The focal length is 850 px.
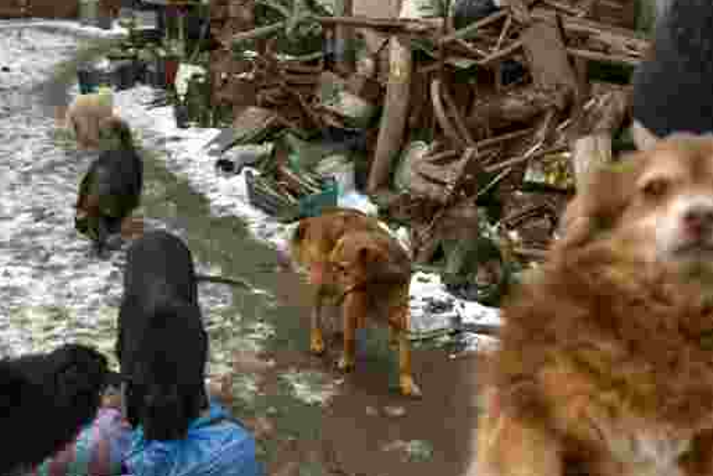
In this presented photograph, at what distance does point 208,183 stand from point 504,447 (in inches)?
365

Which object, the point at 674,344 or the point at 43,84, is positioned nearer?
the point at 674,344

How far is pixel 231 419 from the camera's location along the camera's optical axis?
17.4 ft

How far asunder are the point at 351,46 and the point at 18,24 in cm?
1564

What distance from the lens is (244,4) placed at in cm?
1580

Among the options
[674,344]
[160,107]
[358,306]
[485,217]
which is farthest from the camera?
[160,107]

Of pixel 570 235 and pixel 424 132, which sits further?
pixel 424 132

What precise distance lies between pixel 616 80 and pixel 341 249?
13.0ft

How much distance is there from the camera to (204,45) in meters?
16.6

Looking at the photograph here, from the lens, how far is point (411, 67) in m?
9.20

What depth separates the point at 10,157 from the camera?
11.1 metres

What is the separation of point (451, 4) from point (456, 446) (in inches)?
226

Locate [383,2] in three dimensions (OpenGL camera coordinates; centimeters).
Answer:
(33, 298, -1102)

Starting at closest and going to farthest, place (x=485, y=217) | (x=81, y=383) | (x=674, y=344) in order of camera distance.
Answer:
1. (x=674, y=344)
2. (x=81, y=383)
3. (x=485, y=217)

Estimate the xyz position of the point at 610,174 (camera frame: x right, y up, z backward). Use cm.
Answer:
(47, 12, -161)

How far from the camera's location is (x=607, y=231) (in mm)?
1583

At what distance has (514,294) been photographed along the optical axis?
161 centimetres

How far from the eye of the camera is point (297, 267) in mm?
6699

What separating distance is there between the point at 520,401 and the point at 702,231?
0.41 meters

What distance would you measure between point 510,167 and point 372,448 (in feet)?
12.1

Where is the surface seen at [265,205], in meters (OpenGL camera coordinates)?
(-1.01, 0.35, -9.30)

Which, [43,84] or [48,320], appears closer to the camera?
[48,320]

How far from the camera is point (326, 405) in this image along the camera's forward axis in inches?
226
